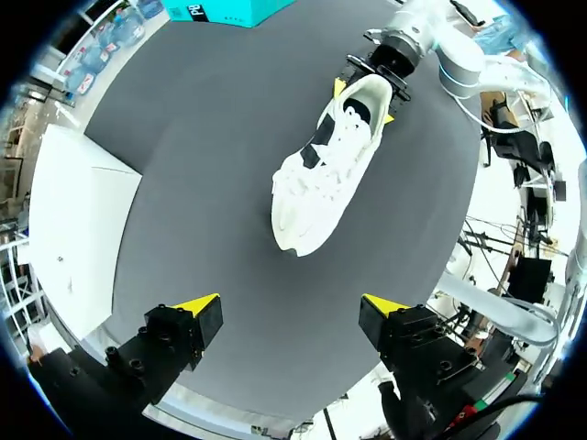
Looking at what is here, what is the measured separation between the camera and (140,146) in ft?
0.86

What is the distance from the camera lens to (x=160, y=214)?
284mm

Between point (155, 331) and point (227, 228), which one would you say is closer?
point (155, 331)

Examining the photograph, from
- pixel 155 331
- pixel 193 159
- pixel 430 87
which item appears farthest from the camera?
pixel 430 87

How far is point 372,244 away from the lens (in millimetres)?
332

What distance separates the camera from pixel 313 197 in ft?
0.77

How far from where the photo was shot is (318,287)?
32.9 cm

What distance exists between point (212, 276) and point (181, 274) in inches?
2.45

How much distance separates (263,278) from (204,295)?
11.5cm

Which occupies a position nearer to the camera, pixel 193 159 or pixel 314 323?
pixel 193 159

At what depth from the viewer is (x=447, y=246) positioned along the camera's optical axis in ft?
1.18

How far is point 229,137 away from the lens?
284mm

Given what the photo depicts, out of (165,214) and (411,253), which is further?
(411,253)

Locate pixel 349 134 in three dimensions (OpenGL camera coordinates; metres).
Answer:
(0.071, 0.111, -0.213)

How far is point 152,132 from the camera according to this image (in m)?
0.26

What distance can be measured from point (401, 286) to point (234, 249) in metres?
0.34

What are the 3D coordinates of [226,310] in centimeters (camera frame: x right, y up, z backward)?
(-12.1, -15.7, -31.7)

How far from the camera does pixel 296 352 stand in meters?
0.34

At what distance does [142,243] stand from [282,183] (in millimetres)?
283

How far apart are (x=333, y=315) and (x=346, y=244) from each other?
14.4cm

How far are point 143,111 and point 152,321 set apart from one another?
16.08 inches

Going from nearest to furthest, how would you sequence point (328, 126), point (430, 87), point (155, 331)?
point (155, 331) < point (328, 126) < point (430, 87)

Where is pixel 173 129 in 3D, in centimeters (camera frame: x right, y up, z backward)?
(-21.1, 16.9, -26.8)
